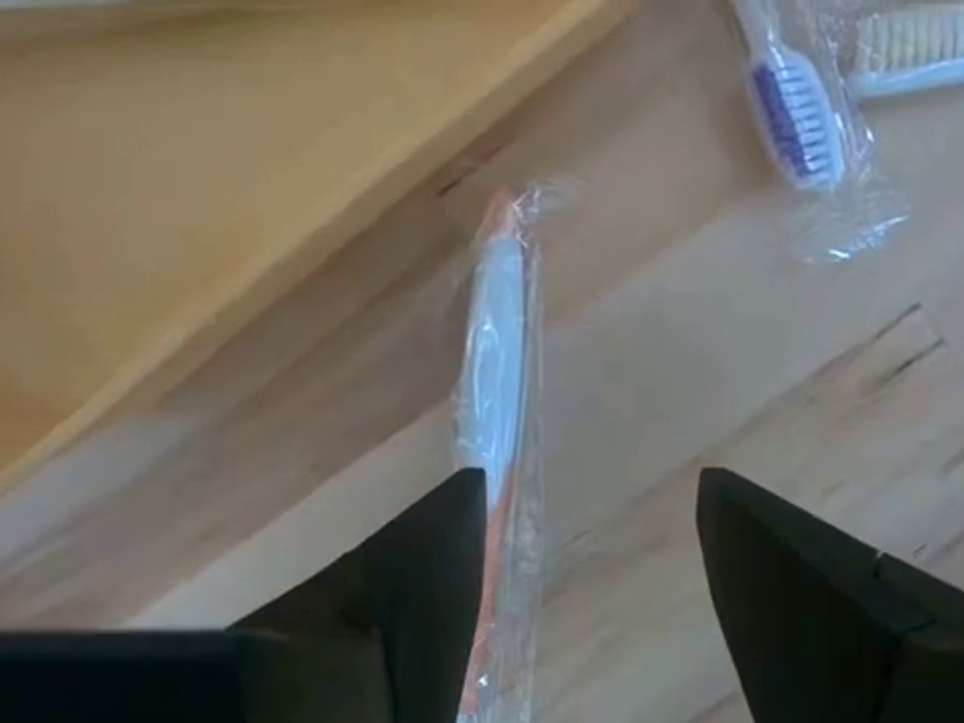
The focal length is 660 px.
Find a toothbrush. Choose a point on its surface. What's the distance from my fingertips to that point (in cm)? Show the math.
Where the fingertips would meet: at (605, 486), depth: about 11.0 cm
Toothbrush: at (786, 84), depth: about 14.3 cm
Ahead = object depth - fingertip depth = 14.3 - 11.0 = 3.3 cm
Right of the fingertips: about 4.3 cm
Down from the fingertips: about -8.2 cm
Straight-line distance = sqrt(ahead^2 + right^2 + down^2) = sqrt(3.3^2 + 4.3^2 + (-8.2)^2) = 9.8 cm
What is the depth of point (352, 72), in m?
0.143
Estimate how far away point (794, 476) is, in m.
0.154
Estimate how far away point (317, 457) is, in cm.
15.1
